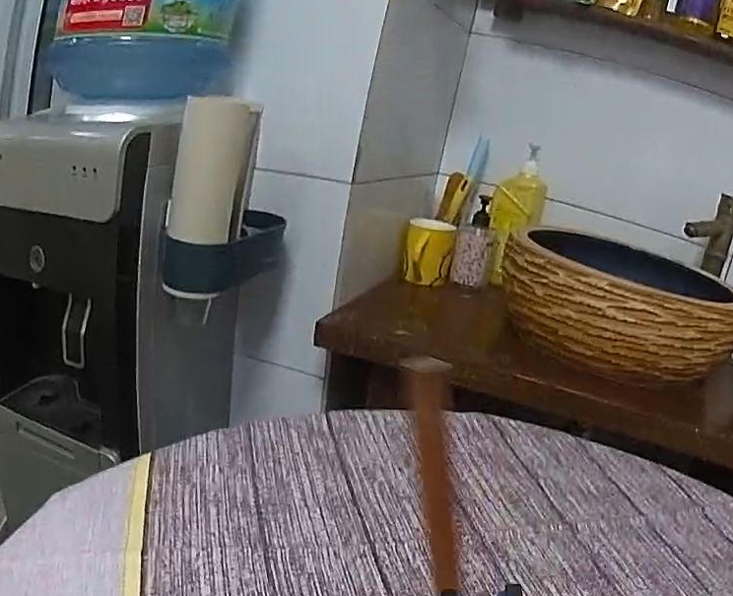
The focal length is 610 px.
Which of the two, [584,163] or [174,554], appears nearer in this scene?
[174,554]

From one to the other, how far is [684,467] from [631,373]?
0.145 m

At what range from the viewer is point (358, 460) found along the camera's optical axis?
497mm

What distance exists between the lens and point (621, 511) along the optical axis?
469mm

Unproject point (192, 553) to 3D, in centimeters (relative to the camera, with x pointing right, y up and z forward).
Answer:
(-12.0, -16.0, 36.3)

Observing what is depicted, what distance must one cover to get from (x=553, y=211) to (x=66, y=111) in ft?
2.796

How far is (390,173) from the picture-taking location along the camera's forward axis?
94.9cm

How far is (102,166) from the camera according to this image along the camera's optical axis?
0.620 meters

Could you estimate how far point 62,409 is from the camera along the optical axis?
0.817m

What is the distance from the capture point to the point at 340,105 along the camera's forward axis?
81.0cm

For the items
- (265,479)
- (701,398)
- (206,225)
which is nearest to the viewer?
(265,479)

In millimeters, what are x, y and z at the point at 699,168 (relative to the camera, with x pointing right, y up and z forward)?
(591, 271, 988)

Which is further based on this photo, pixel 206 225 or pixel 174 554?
pixel 206 225

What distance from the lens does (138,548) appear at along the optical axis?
35.9cm

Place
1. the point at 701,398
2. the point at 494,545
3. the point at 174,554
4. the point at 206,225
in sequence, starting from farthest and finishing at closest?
the point at 701,398
the point at 206,225
the point at 494,545
the point at 174,554

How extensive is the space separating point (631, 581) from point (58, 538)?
1.370 feet

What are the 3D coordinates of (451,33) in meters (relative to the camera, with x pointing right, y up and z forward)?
(0.127, 0.478, 1.002)

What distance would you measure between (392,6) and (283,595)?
729mm

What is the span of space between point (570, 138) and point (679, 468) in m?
0.650

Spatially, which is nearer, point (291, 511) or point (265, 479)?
point (291, 511)

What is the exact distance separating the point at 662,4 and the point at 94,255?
3.145 feet

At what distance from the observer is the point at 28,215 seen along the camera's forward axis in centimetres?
68.6

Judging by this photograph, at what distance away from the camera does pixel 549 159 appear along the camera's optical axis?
109.4 centimetres
